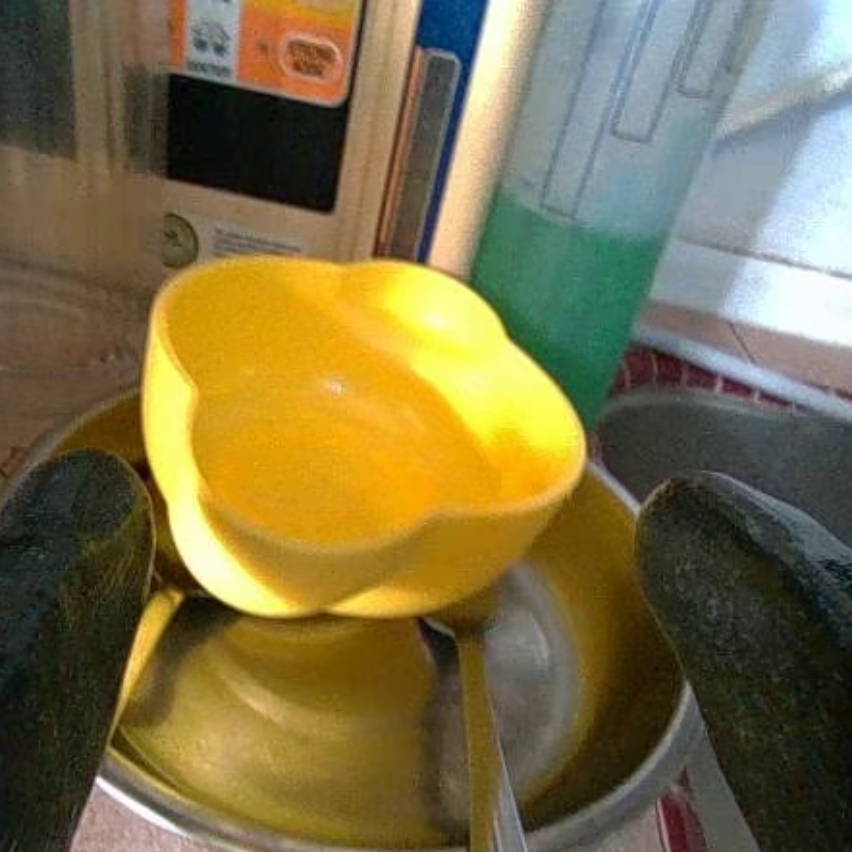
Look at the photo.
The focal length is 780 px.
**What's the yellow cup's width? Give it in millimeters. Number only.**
99

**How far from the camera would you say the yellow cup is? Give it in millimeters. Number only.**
211

